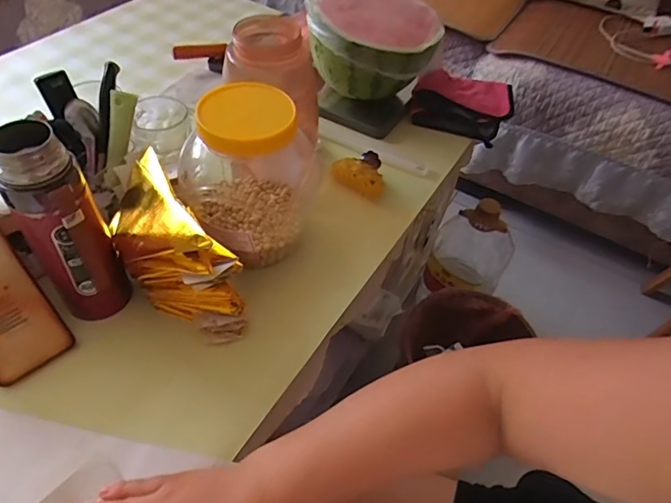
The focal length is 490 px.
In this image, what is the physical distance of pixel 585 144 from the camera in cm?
107.0

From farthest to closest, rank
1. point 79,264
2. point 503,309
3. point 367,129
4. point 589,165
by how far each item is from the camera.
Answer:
point 589,165 > point 503,309 > point 367,129 > point 79,264

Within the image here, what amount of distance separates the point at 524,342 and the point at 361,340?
567 millimetres

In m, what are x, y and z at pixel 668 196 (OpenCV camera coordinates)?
(0.730, -0.121, 1.069)

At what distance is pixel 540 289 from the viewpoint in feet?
4.40

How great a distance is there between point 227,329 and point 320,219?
0.20m

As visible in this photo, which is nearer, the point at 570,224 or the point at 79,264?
the point at 79,264

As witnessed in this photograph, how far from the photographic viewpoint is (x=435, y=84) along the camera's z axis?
813 millimetres

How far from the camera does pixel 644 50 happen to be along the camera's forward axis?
3.718ft

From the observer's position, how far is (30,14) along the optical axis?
1.24 meters

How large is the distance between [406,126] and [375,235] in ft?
0.74

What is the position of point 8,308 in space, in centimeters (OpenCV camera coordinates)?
(-31.5, 5.5, 46.8)

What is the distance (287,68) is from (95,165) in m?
0.25

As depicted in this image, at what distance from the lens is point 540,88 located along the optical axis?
1059 mm

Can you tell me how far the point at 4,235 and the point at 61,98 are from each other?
0.563 ft

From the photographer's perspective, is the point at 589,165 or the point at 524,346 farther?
the point at 589,165

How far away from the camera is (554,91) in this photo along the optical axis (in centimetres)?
105.2

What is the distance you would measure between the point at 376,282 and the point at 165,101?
1.220 feet

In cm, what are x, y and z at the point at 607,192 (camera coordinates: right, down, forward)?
(62.9, -13.7, 112.8)

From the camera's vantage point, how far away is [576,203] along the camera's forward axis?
3.925ft

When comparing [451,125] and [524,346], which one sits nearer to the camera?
[524,346]

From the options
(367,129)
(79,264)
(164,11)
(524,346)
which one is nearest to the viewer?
(524,346)

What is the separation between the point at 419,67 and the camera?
67.4 centimetres
